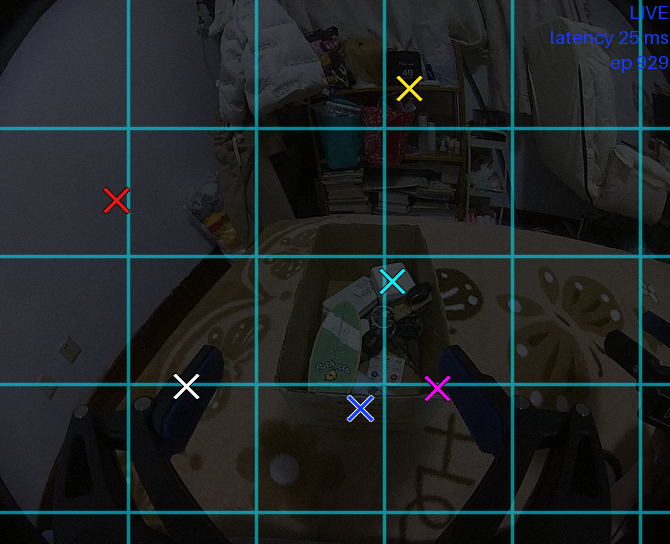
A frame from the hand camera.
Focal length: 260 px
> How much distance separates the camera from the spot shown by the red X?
Roughly 29.6 in from the viewpoint.
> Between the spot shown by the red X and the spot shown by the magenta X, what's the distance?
46.9 in or so.
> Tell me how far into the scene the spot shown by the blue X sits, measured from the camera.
It's about 7.5 in away.
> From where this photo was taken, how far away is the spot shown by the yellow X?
Looks like 32.1 in.
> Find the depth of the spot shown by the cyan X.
Roughly 13.4 in.
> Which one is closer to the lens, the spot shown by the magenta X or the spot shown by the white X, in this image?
The spot shown by the white X is closer to the camera.
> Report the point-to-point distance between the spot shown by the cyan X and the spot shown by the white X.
Roughly 11.8 in.
